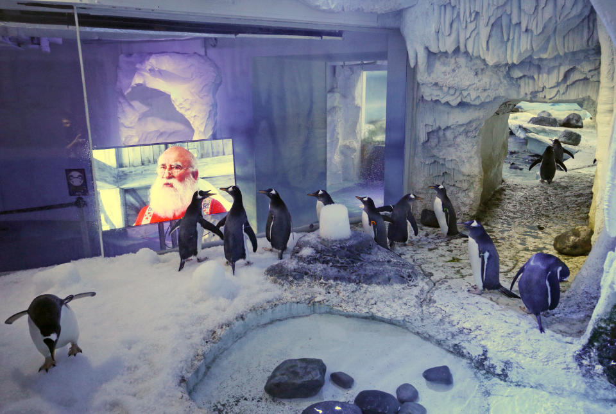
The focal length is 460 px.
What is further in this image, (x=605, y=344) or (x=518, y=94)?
(x=518, y=94)

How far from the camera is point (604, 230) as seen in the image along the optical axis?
333cm

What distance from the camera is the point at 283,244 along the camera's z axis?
14.9ft

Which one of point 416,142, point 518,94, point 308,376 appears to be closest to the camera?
point 308,376

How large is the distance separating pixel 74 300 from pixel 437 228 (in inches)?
163

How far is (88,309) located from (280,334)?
4.87 ft

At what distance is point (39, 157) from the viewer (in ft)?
13.3

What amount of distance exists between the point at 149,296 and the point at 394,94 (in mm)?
3886

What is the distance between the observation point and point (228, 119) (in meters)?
4.77

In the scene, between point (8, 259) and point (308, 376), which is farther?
point (8, 259)

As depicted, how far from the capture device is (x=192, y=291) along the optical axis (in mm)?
3658

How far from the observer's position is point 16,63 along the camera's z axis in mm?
3818

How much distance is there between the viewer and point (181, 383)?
106 inches

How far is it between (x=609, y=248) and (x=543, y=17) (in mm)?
2251

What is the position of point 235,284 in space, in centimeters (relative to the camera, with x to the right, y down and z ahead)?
(-61, 65, 385)

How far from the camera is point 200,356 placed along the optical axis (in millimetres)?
2953

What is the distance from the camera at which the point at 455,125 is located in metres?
5.64

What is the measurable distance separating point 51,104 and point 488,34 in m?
4.20

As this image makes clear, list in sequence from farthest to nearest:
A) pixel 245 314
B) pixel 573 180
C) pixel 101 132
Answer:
pixel 573 180 > pixel 101 132 > pixel 245 314

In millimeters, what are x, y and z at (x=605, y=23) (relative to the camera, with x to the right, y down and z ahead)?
(1897, -1171, 2914)

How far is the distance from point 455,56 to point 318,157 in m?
1.94

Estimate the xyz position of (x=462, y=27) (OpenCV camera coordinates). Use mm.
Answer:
(1598, -1853, 4711)
